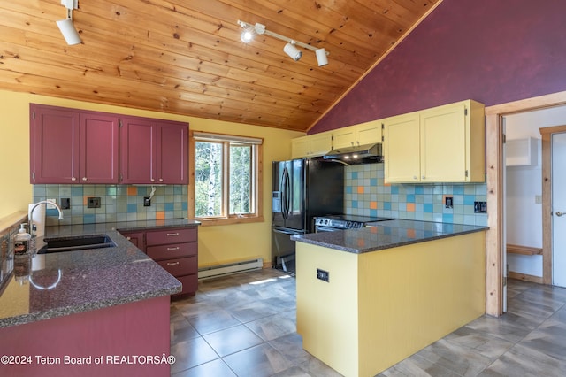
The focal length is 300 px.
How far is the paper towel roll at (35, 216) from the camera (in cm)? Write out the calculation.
Edges: (38, 201), (37, 237)
True size ≈ 31.1 cm
Apparent size = √((38 - 37)² + (237 - 201)²) = 36 px
Depth = focal length · true size / apparent size = 300 · 31.1 / 36 = 259.2 cm
